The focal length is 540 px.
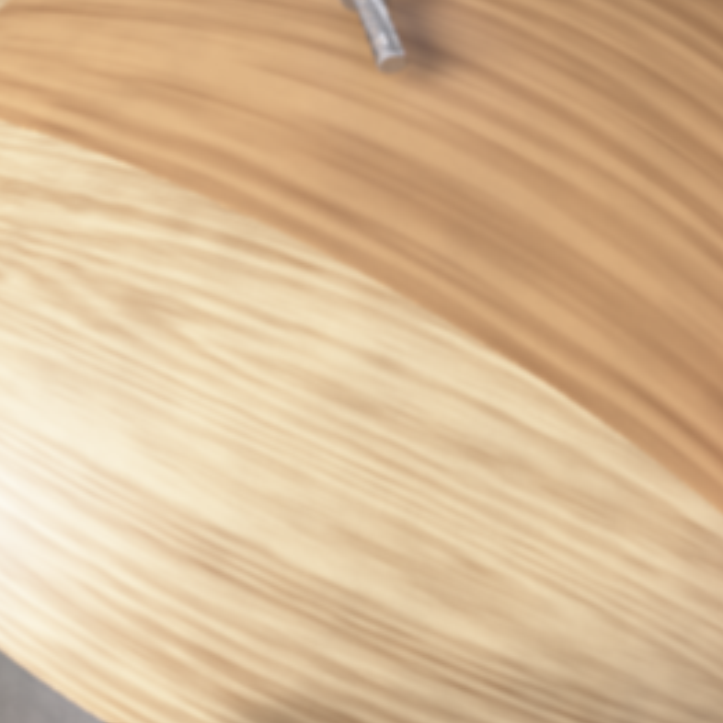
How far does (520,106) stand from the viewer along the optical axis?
0.133m

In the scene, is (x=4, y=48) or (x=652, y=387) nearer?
(x=652, y=387)

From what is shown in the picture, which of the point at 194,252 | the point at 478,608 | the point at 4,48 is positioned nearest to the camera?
the point at 478,608

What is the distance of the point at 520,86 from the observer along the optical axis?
135 millimetres

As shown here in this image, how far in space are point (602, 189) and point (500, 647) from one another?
11.5cm

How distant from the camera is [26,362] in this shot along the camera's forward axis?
12.8 centimetres

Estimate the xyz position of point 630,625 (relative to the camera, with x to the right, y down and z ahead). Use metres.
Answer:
(0.063, 0.057, 0.101)

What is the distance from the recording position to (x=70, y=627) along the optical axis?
111mm

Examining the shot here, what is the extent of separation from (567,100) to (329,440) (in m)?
0.113

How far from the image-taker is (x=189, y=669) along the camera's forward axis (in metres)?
0.106

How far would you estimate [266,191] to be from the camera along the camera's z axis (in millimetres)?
132

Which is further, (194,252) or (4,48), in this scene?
(4,48)

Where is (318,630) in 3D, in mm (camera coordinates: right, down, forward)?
(-10, 58, 106)

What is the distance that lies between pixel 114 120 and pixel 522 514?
159mm

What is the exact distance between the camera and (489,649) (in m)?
0.102

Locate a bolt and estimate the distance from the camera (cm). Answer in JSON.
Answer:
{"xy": [373, 15], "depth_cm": 13.1}

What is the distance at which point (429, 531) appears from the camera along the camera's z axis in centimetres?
11.0

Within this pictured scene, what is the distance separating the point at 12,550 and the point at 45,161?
117 mm
